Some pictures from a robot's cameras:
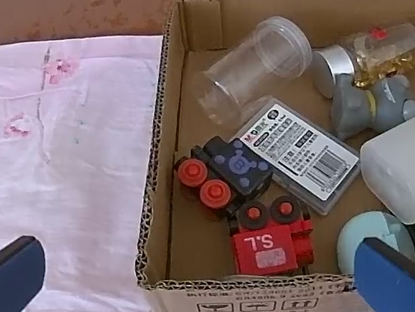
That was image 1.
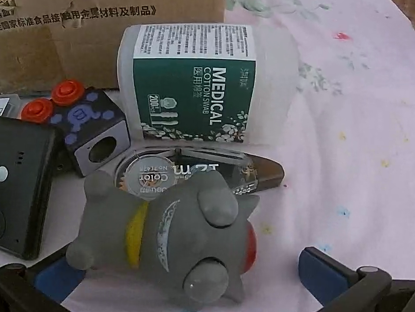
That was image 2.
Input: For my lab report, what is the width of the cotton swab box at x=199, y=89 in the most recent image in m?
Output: 0.081 metres
